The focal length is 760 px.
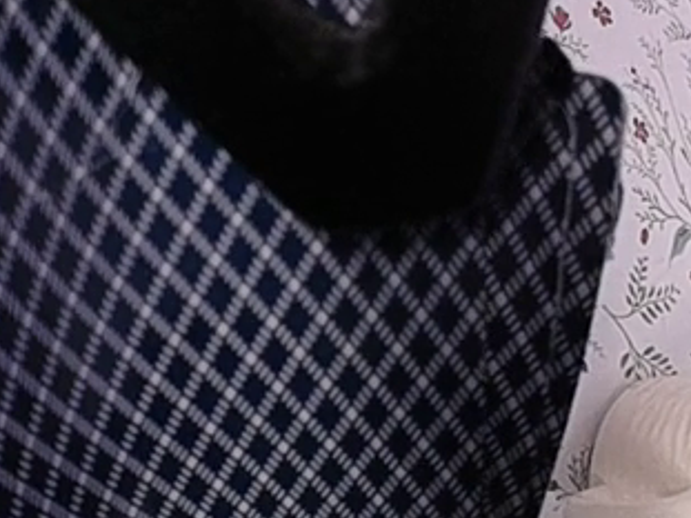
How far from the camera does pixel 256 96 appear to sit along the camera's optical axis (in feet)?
0.157

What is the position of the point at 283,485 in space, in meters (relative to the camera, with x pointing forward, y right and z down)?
(0.058, -0.005, 0.018)

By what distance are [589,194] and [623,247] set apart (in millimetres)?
366

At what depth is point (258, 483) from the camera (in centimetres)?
5.7

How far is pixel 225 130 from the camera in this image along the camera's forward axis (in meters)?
0.050

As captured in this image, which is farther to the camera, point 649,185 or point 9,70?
point 649,185

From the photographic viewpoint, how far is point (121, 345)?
0.049m

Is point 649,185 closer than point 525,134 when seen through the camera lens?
No

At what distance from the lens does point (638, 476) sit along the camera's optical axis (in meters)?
0.325

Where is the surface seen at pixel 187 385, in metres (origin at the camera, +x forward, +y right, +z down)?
(0.052, -0.011, 0.009)

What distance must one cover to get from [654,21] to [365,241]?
0.468m

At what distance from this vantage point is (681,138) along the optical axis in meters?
0.437

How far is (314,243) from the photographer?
0.052 metres

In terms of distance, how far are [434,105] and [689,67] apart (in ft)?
1.571

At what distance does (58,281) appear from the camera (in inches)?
1.78

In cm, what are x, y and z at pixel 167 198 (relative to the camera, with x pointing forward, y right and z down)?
(4.7, -1.1, -0.4)

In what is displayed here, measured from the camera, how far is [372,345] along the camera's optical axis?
0.180ft

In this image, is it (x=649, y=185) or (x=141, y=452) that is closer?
(x=141, y=452)

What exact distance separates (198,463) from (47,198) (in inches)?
0.92

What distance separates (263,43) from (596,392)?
0.358 meters
